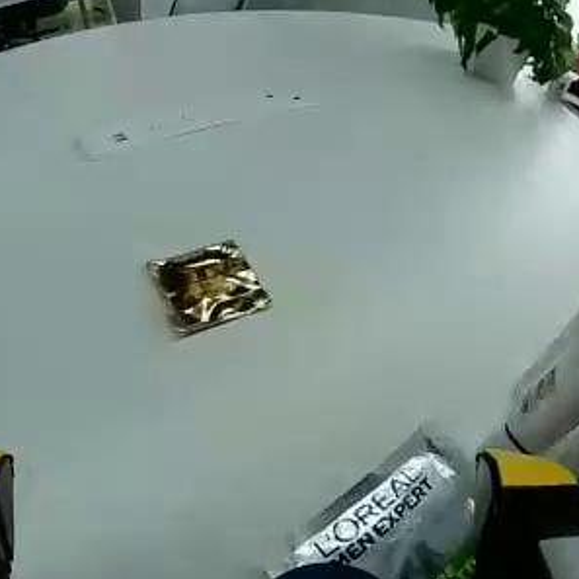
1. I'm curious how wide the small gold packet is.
approx. 2.3 inches
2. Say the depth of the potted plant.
approx. 22.7 inches
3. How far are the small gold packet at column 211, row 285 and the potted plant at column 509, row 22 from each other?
approx. 32.5 inches
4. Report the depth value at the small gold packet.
approx. 10.4 inches
